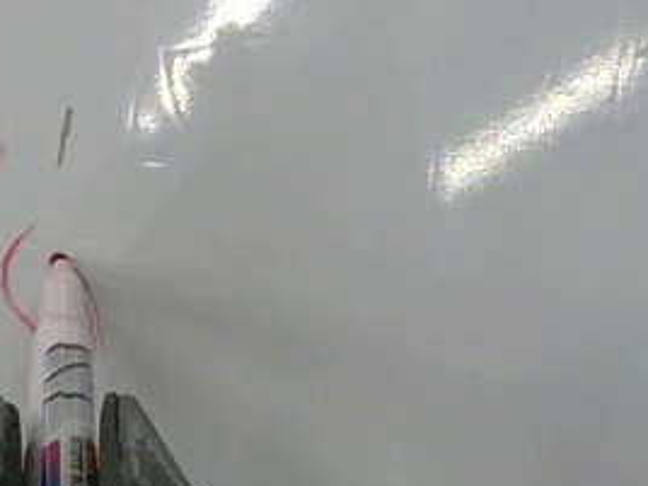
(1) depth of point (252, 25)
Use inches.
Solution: 7.1
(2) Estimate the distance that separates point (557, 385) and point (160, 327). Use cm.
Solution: 7.2
